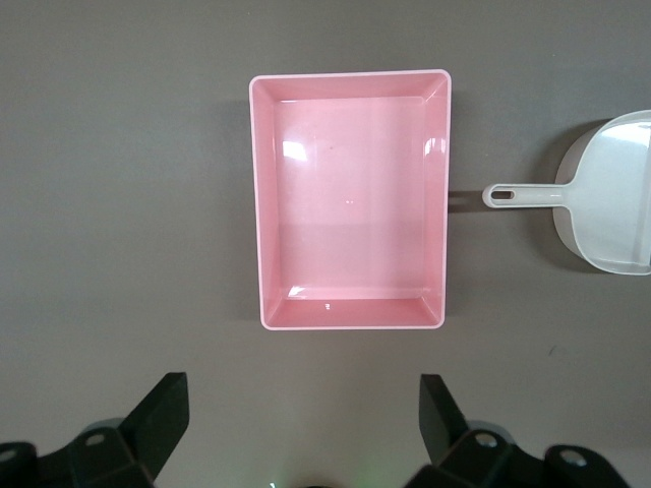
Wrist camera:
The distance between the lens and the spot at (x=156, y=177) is 59.2 centimetres.
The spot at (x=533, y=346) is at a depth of 62.1 centimetres.
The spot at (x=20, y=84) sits 57.4 centimetres from the camera.
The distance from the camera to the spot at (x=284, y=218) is 59.6 centimetres.
